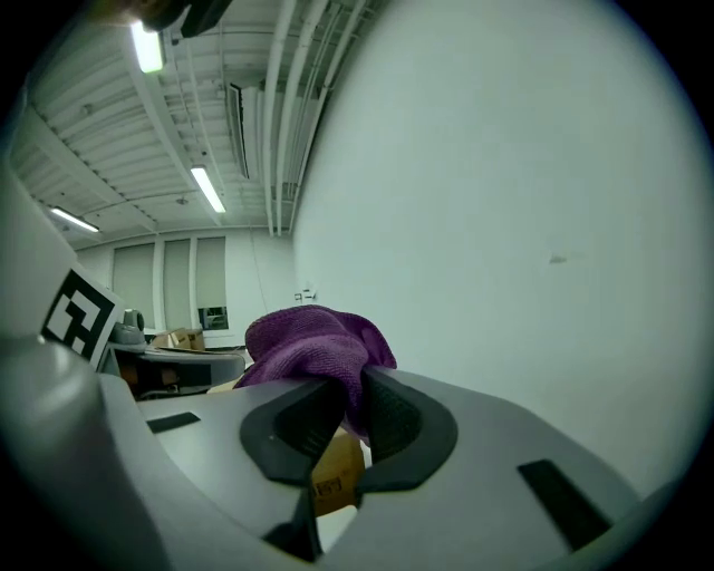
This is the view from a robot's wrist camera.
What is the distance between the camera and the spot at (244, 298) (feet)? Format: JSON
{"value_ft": 10.3}
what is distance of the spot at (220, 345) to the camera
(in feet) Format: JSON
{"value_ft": 9.1}
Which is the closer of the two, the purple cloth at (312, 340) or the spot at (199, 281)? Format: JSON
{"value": "purple cloth at (312, 340)"}
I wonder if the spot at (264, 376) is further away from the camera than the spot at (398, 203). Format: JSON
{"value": false}
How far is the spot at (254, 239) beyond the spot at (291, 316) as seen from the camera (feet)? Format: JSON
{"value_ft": 10.9}
